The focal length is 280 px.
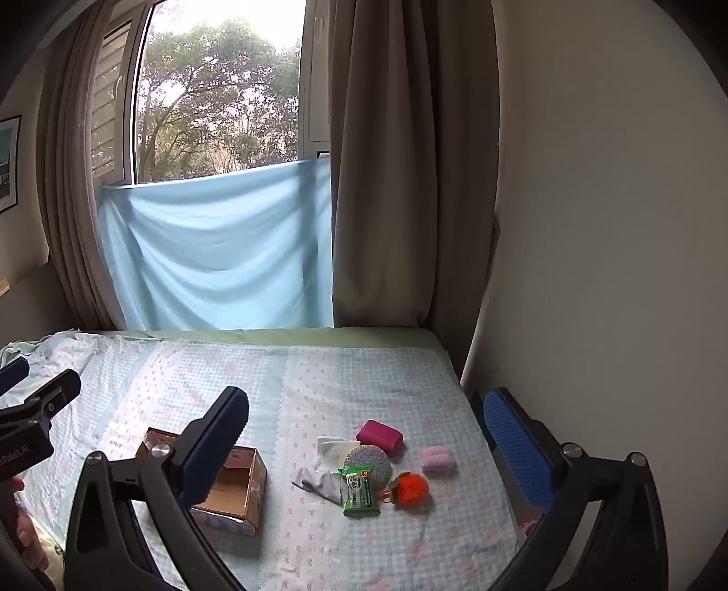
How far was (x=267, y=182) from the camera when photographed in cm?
98.6

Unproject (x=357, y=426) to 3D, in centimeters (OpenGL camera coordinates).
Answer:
(-1.8, -29.9, -68.8)

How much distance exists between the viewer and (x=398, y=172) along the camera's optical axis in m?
0.76

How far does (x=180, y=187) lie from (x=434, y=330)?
1.26m

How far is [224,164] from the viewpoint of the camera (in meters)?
0.94

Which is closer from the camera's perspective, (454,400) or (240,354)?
(454,400)

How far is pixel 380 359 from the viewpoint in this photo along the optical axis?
91.2 centimetres

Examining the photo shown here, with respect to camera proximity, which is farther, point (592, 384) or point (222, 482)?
point (222, 482)

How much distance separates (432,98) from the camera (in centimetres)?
69.7

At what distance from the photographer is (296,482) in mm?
541

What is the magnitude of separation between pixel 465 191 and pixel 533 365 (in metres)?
0.59

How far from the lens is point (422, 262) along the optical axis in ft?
3.07

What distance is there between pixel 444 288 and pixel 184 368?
0.99 metres

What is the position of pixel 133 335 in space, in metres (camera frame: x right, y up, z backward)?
(-1.056, -0.110, -0.949)

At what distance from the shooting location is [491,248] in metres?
0.89

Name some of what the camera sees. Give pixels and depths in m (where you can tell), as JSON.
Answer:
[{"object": "wall", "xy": [614, 227]}, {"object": "green tissue pack", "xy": [361, 493], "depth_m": 0.488}, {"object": "magenta pouch", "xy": [380, 434], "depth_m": 0.624}, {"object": "glittery round sponge", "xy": [367, 462], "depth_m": 0.563}, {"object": "orange pompom", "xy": [410, 489], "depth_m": 0.484}, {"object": "white cloth", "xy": [319, 478], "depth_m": 0.544}]

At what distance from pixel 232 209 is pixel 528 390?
4.136 feet

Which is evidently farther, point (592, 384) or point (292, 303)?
point (292, 303)
